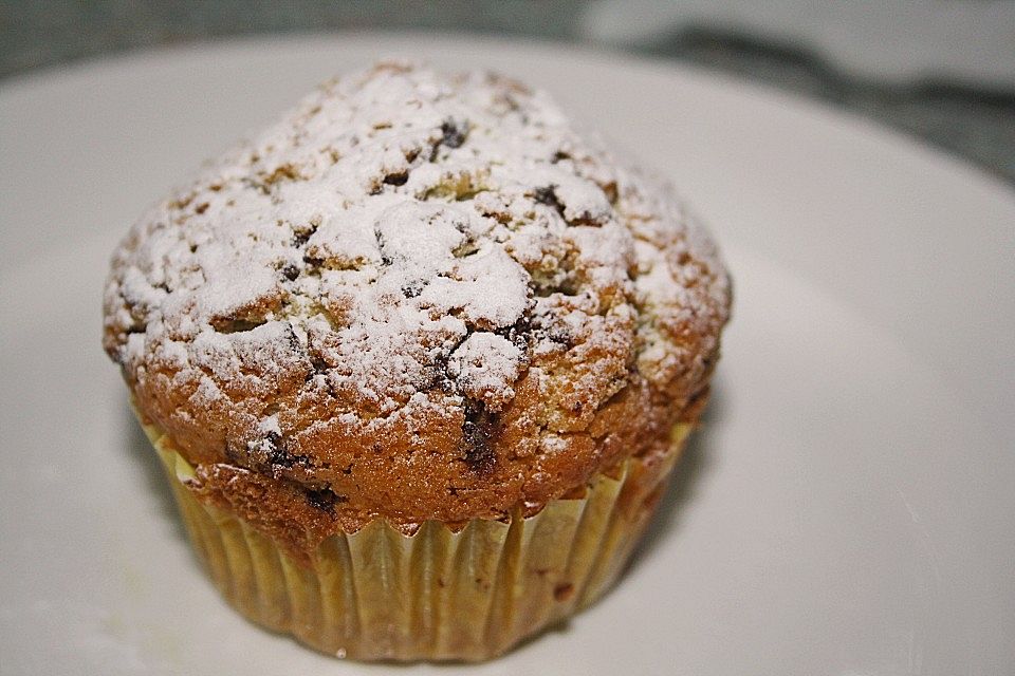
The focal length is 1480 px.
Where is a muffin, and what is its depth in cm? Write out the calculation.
Location: (417, 361)
Endpoints: (176, 492), (691, 218)
Apparent span = √((691 - 176)² + (492 - 218)²) = 583 px
True span ≈ 7.1 cm
Depth = focal length · true span / apparent span = 1480 · 7.1 / 583 = 18.0 cm
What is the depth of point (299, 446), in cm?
17.1
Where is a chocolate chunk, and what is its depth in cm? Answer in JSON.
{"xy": [479, 437], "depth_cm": 17.1}
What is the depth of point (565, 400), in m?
0.174
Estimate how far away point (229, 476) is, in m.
0.175
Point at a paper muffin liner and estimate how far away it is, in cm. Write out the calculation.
Location: (428, 568)
Endpoints: (217, 585), (631, 547)
Apparent span = √((631 - 217)² + (585 - 547)²) = 416 px
True span ≈ 5.3 cm
Depth = focal length · true span / apparent span = 1480 · 5.3 / 416 = 18.9 cm
